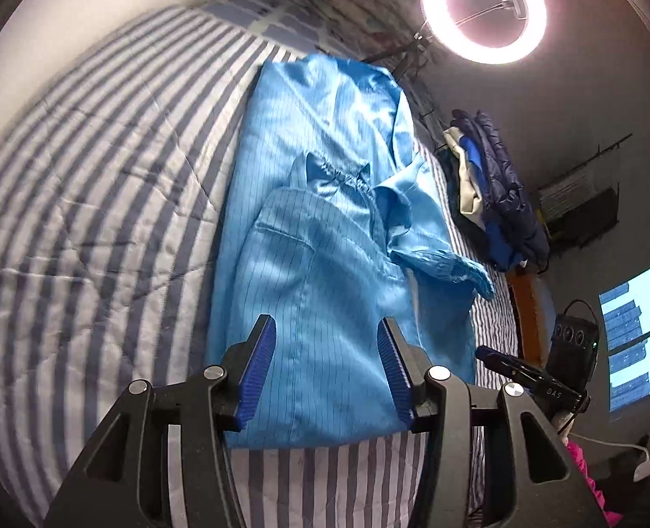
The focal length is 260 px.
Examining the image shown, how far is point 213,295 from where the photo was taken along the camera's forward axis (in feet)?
0.539

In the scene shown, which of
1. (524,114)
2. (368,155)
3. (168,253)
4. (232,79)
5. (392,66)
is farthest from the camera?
(524,114)

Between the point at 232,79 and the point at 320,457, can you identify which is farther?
the point at 232,79

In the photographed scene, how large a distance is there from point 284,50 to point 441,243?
16.95 inches

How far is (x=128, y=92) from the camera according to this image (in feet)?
0.525

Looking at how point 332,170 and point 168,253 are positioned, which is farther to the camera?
point 332,170

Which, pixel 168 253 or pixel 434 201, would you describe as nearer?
pixel 168 253

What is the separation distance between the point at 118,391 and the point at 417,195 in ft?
1.311

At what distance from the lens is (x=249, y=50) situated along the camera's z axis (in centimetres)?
29.5

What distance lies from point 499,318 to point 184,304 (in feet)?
1.995

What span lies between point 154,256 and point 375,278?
179 mm

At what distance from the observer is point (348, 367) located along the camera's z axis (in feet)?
0.615

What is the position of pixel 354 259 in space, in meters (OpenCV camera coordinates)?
(0.023, -0.004, 0.210)

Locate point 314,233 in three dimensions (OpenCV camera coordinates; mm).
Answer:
(-8, -23, 198)

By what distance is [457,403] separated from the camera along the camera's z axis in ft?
0.201

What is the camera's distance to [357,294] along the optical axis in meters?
0.210

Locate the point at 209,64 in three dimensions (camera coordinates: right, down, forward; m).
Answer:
(-0.146, -0.251, 0.237)

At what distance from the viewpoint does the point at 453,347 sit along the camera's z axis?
275 millimetres

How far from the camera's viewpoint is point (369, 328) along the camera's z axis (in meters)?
0.210

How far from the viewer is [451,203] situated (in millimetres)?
516

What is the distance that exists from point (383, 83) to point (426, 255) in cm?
38.5

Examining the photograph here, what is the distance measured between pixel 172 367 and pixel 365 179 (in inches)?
10.76

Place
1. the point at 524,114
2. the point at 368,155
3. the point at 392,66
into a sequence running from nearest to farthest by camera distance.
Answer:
the point at 368,155
the point at 392,66
the point at 524,114
